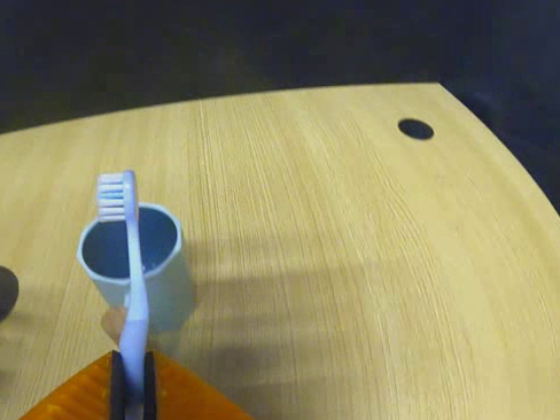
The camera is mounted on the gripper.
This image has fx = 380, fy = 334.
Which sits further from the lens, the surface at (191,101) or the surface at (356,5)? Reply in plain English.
The surface at (191,101) is further.
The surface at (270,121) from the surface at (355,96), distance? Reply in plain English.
My estimate is 0.170 metres.
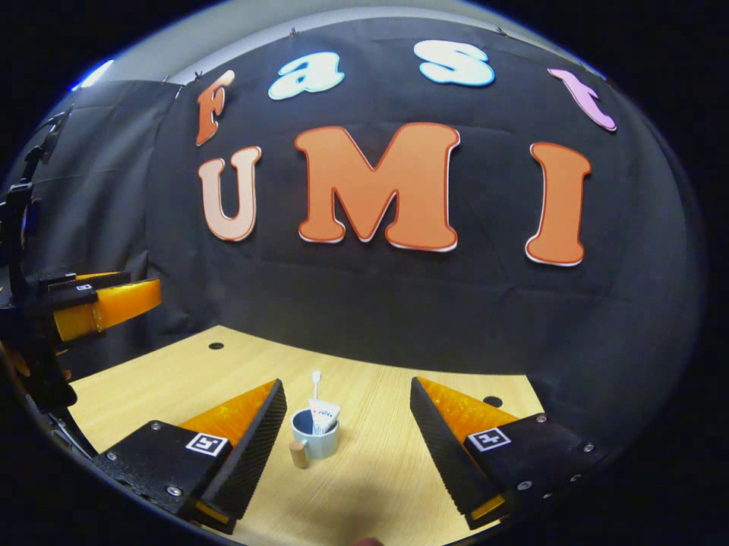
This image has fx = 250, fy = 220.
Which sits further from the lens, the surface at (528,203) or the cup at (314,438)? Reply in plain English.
The surface at (528,203) is further.
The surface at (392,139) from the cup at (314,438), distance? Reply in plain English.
My estimate is 0.672 metres.
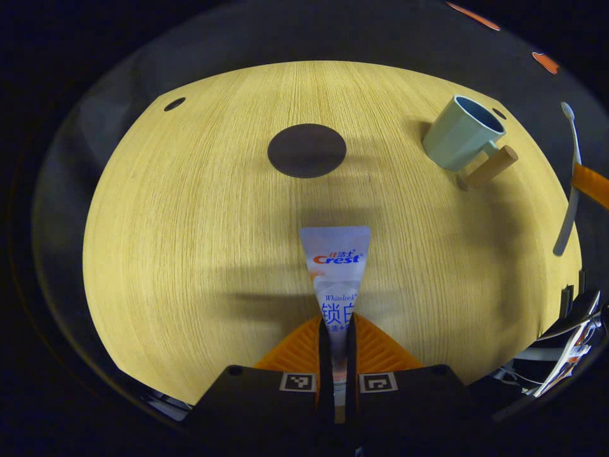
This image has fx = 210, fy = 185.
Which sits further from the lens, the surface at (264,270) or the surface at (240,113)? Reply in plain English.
The surface at (240,113) is further.
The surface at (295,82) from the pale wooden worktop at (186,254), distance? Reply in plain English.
My estimate is 0.286 metres.
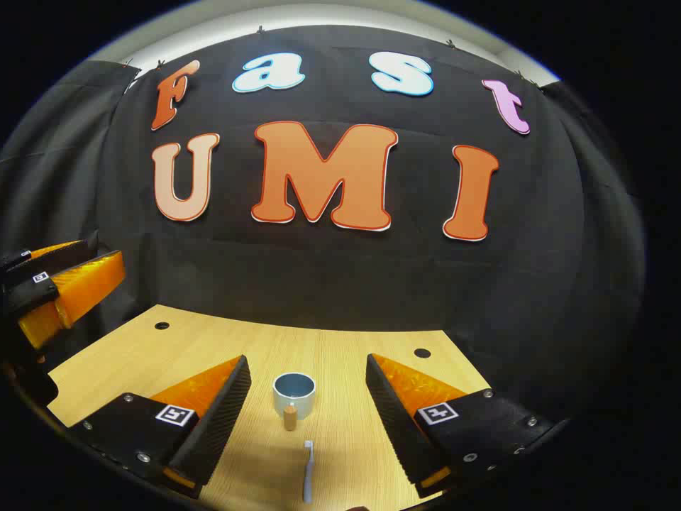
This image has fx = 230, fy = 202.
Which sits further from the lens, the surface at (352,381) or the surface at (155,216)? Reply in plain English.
The surface at (155,216) is further.
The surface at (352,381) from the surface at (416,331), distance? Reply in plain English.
My estimate is 0.391 metres.
